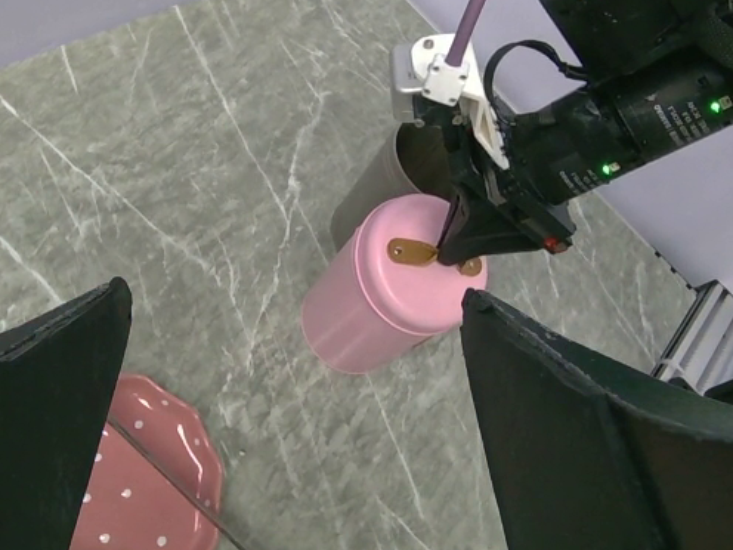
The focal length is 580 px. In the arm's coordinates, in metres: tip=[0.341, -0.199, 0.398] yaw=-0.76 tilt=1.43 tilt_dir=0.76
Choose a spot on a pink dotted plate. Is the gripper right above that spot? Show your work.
Pink dotted plate: pixel (157, 426)
Going straight down, the gripper lands at: (162, 482)
Gap right in the image ≈ -0.010 m
Gap up in the image ≈ 0.041 m
Image right, in the arm's axes = (cos(yaw), sin(yaw)) = (cos(-0.76), sin(-0.76)) = (0.725, -0.689)
Image up, in the arm's axes = (-sin(yaw), cos(yaw)) = (0.689, 0.725)
Move = gap right · image right + gap up · image up = -0.010 · (0.725, -0.689) + 0.041 · (0.689, 0.725) = (0.021, 0.037) m
New position = tip + move = (0.341, -0.199) + (0.021, 0.037) = (0.362, -0.162) m
Distance to move = √(0.021² + 0.037²) = 0.043 m
Lined up (within 0.02 m)? 0.043 ≥ 0.02, so no
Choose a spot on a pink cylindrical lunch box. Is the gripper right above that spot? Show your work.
Pink cylindrical lunch box: pixel (382, 297)
Going straight down, the gripper lands at: (162, 482)
Gap right in the image ≈ 0.129 m
Gap up in the image ≈ 0.116 m
Image right, in the arm's axes = (cos(yaw), sin(yaw)) = (cos(-0.76), sin(-0.76)) = (0.725, -0.689)
Image up, in the arm's axes = (-sin(yaw), cos(yaw)) = (0.689, 0.725)
Move = gap right · image right + gap up · image up = 0.129 · (0.725, -0.689) + 0.116 · (0.689, 0.725) = (0.173, -0.005) m
New position = tip + move = (0.341, -0.199) + (0.173, -0.005) = (0.514, -0.204) m
Distance to move = √(0.173² + (-0.005)²) = 0.173 m
Lined up (within 0.02 m)? 0.173 ≥ 0.02, so no
